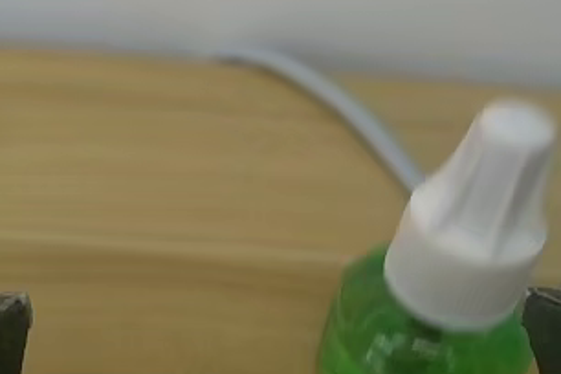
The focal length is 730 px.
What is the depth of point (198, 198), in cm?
22.2
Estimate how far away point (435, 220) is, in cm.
12.9
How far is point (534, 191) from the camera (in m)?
0.120
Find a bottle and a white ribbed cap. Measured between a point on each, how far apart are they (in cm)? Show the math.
Bottle: at (426, 354), depth ≈ 14.2 cm
White ribbed cap: at (470, 237), depth ≈ 12.8 cm
Difference across the image ≈ 2.3 cm
Depth difference = 14.2 - 12.8 = 1.4 cm
Distance = √(difference across the image² + depth difference²) = √(2.3² + 1.4²) = 2.7 cm
